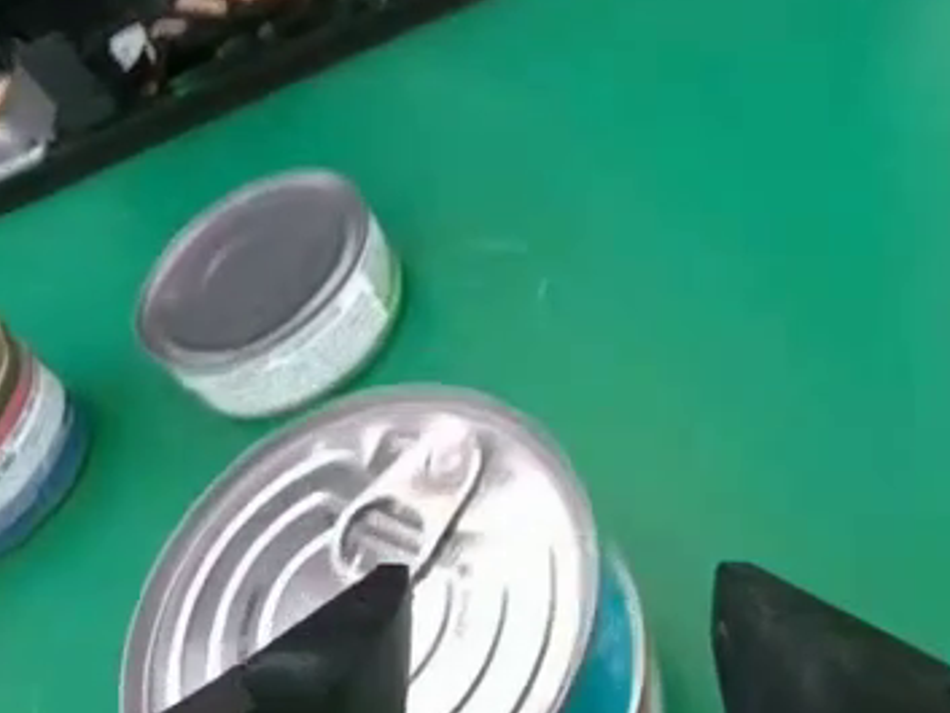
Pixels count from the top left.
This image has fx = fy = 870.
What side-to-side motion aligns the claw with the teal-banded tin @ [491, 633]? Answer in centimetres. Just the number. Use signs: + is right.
-1.0
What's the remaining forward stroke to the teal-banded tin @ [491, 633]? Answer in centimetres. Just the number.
1.8
